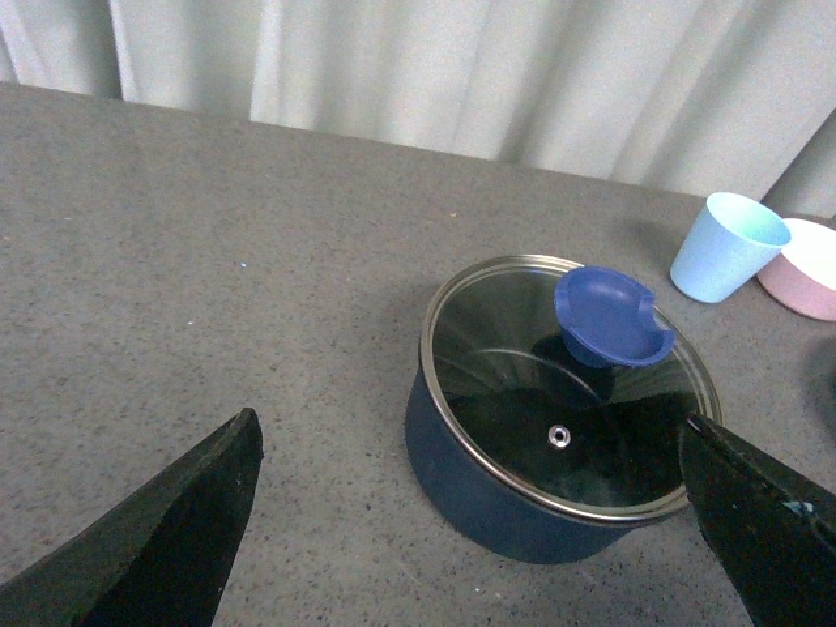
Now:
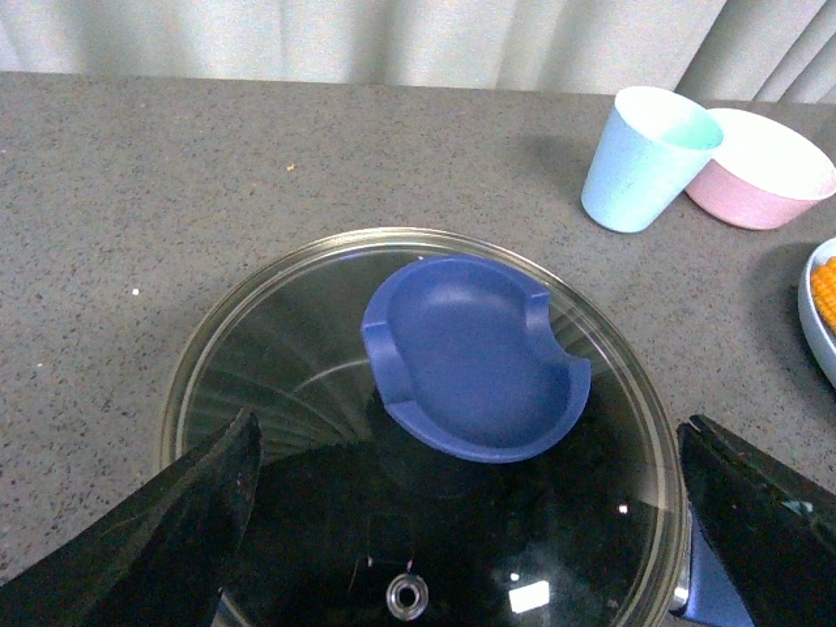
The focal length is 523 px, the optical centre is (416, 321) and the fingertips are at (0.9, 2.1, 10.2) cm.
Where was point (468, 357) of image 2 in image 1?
[606, 317]
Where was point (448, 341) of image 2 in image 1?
[595, 309]
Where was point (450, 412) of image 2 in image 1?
[595, 337]
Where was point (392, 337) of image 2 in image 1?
[568, 300]
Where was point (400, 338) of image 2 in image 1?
[571, 302]
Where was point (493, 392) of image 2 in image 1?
[619, 335]
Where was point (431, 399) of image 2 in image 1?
[586, 329]
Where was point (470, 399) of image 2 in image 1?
[607, 335]
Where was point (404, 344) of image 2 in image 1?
[573, 305]
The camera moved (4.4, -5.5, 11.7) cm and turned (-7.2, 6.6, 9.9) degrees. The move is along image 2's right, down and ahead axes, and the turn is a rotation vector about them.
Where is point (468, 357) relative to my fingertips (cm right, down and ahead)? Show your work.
Match in image 1: (606, 317)
Lens distortion: small
Corrected for the turn = (606, 317) rotated by (7.2, -6.6, -9.9) degrees = (533, 225)
Disparity in y = 225 - 357 = -132 px
Pixels from centre = 225 - 321 = -96 px
Depth = (focal length * move down - pixels from centre * move ahead) / disparity = (523 * (-5.5) - (-96) * 11.7) / (-132) = (-2876.5 - (-1123.2)) / (-132) = -1753.3 / (-132) = 13.3 cm
Right of the camera = (x - centre x) * depth / focal length = (468 - 416) * 13.3 / 523 = 1.3 cm
Down from the camera = (y - centre y) * depth / focal length = (357 - 321) * 13.3 / 523 = 0.9 cm
From the fingertips = (right, down, depth) - fingertips = (1.3, 0.9, 13.3) - (0.9, 2.1, 10.2) = (0.4, -1.2, 3.1) cm
Between the fingers? no
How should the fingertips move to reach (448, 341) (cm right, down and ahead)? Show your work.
Match in image 1: (595, 309)
Lens distortion: small
Corrected for the turn = (595, 309) rotated by (7.2, -6.6, -9.9) degrees = (522, 219)
Disparity in y = 219 - 341 = -122 px
Pixels from centre = 219 - 321 = -102 px
Depth = (focal length * move down - pixels from centre * move ahead) / disparity = (523 * (-5.5) - (-102) * 11.7) / (-122) = (-2876.5 - (-1193.4)) / (-122) = -1683.1 / (-122) = 13.8 cm
Right of the camera = (x - centre x) * depth / focal length = (448 - 416) * 13.8 / 523 = 0.8 cm
Down from the camera = (y - centre y) * depth / focal length = (341 - 321) * 13.8 / 523 = 0.5 cm
From the fingertips = (right, down, depth) - fingertips = (0.8, 0.5, 13.8) - (0.9, 2.1, 10.2) = (-0.1, -1.6, 3.6) cm
Between the fingers? no
